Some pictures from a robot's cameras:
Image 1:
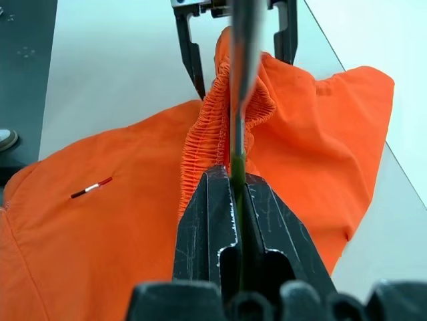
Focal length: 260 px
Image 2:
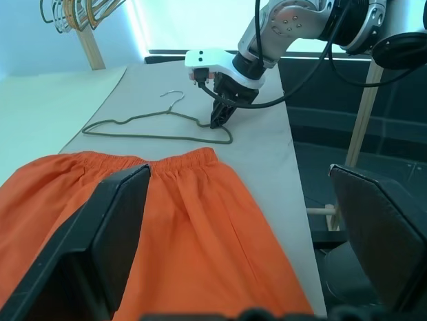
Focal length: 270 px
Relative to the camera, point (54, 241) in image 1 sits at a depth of 8.5 inches.
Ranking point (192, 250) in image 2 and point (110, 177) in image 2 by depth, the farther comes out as point (192, 250) in image 2.
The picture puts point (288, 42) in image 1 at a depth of 8.0 inches.
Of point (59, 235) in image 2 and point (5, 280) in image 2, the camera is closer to point (59, 235) in image 2.
